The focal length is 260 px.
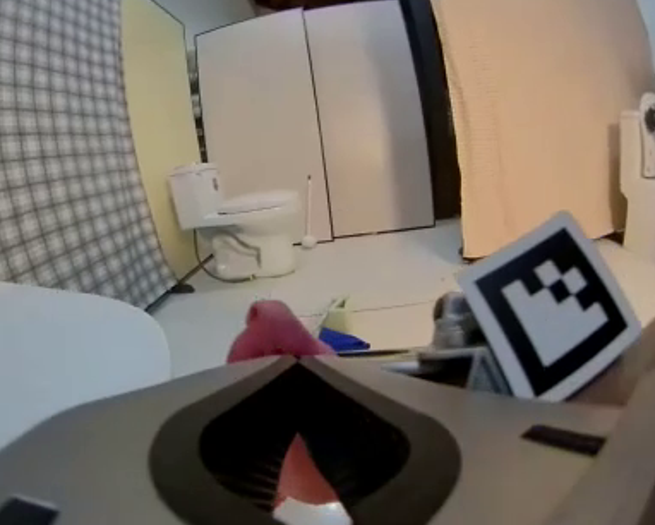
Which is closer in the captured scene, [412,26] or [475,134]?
[475,134]

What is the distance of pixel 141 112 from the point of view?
94.3 centimetres

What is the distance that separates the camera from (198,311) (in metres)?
1.060

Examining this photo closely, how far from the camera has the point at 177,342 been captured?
2.807 ft

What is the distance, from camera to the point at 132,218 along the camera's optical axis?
36.07 inches

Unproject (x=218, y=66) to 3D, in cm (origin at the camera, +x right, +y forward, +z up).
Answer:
(-75.1, 142.6, 141.1)

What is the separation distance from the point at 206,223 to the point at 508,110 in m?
1.501

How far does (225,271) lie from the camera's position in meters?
1.354

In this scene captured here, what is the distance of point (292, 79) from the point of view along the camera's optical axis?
147.8 centimetres

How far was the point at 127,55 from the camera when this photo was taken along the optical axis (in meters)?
0.786

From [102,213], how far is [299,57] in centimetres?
156.8

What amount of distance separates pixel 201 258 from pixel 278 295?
71.6 centimetres

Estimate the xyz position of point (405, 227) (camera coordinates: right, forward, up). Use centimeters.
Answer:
(54.5, 177.9, 23.8)

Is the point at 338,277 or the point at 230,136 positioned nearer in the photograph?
the point at 338,277

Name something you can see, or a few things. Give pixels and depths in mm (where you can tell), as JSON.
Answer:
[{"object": "red cloth", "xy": [271, 326]}, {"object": "toilet", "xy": [254, 213], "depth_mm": 1171}]

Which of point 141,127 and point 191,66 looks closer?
point 141,127

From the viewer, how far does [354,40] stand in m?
1.403

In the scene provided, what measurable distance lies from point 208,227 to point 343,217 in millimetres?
897
